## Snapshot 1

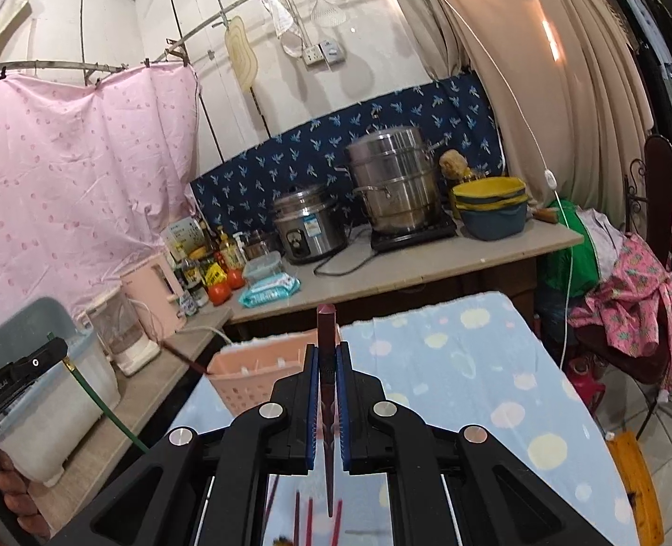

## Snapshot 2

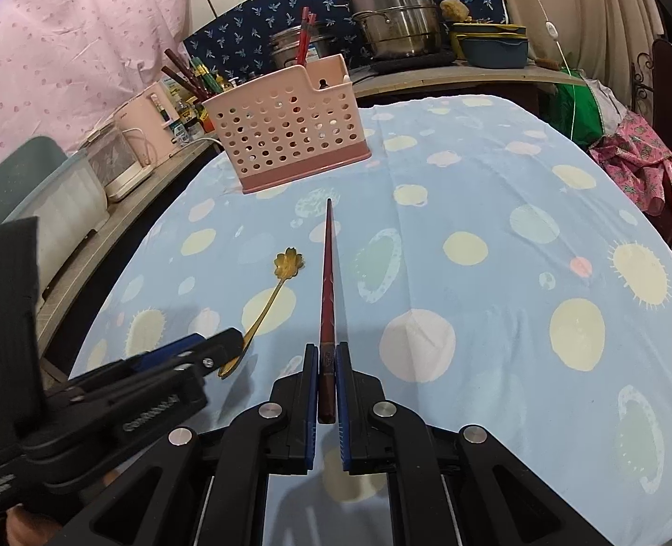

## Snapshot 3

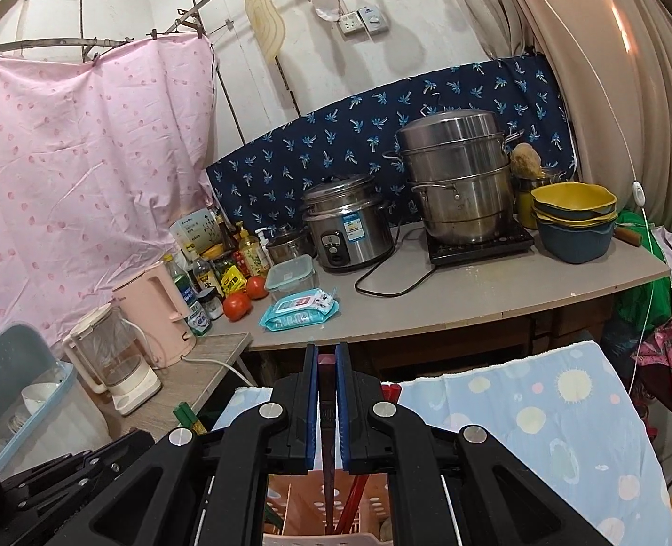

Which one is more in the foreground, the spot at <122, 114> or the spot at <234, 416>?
spot at <234, 416>
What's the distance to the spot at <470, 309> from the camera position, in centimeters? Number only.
52.1
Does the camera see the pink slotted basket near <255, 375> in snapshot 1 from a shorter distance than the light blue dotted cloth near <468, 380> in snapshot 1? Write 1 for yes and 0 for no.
1
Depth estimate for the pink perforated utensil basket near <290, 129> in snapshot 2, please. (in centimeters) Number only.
32.8
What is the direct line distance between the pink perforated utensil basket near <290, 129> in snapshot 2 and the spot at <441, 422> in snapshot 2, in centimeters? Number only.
34.0
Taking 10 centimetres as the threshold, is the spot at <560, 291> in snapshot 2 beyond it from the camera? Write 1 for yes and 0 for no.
1
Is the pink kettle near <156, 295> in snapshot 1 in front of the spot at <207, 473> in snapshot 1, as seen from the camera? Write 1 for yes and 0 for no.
0
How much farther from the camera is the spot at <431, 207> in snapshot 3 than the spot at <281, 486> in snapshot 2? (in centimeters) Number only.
56.2
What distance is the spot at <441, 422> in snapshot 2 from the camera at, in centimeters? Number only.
12.7
